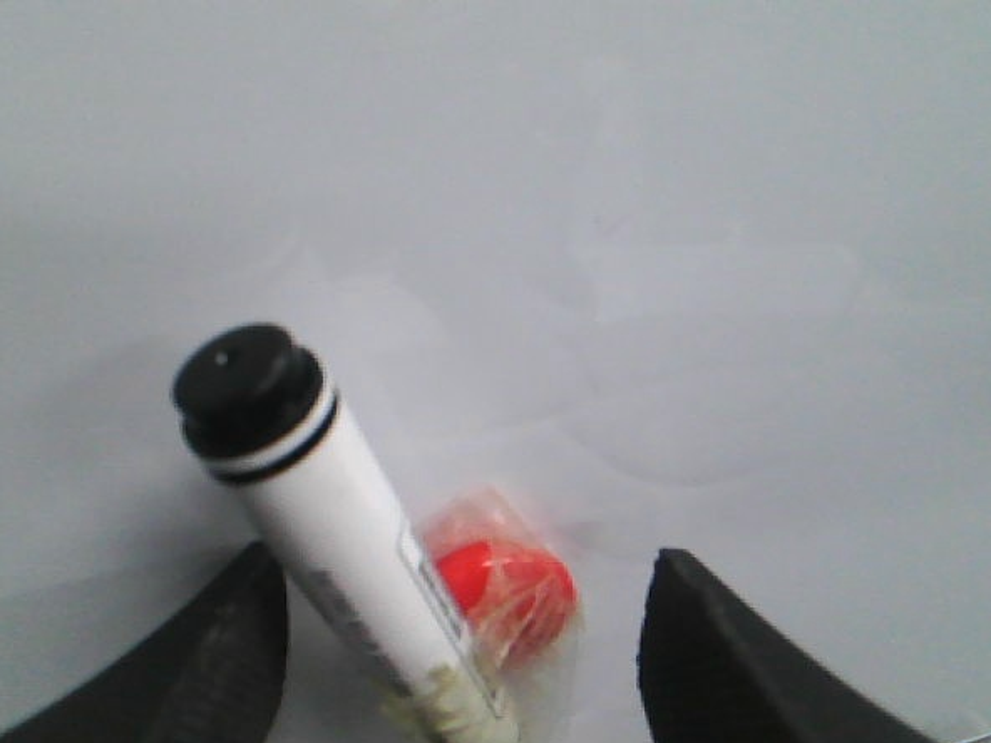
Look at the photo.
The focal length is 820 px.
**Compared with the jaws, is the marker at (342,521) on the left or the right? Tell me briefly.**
To bring the tool in line with the marker at (342,521), nudge it left.

